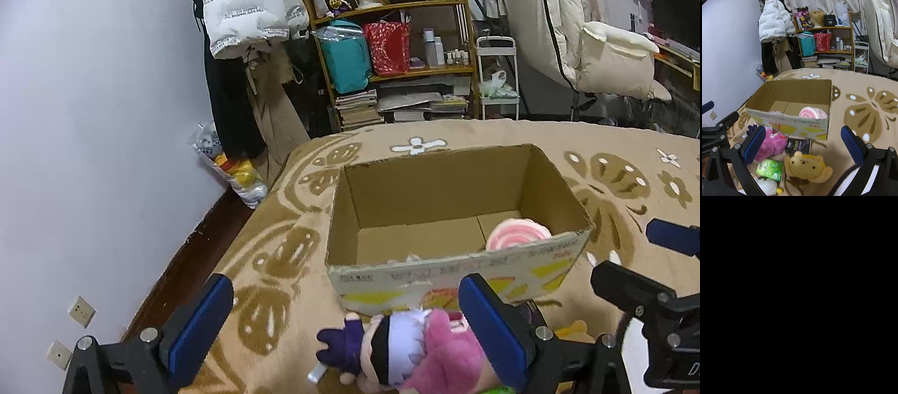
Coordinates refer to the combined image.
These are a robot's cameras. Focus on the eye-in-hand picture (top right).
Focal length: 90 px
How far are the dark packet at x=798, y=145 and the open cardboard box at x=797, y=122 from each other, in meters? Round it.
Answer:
~0.07 meters
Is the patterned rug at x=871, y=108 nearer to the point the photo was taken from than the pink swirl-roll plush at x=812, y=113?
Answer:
no
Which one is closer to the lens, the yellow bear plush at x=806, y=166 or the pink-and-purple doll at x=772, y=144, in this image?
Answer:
the yellow bear plush
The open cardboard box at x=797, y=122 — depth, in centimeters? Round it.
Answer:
~20 centimeters
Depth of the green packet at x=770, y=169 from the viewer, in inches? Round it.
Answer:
~7 inches
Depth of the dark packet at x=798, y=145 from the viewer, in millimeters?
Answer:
~219 millimeters
